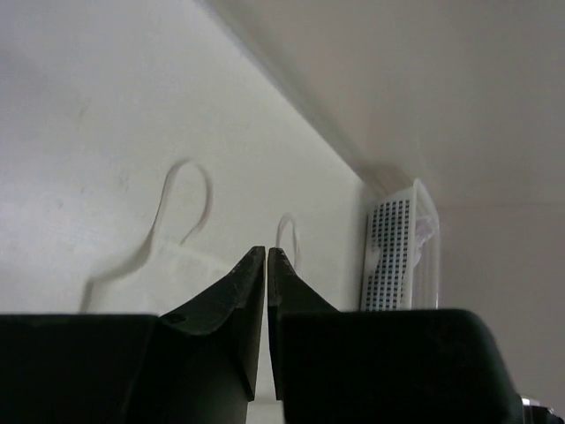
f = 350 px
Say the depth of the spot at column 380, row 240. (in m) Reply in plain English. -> Approximately 0.67 metres.
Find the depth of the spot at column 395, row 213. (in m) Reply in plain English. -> Maybe 0.67 metres.
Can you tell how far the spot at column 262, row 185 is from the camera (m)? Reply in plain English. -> It's 0.43 metres away.
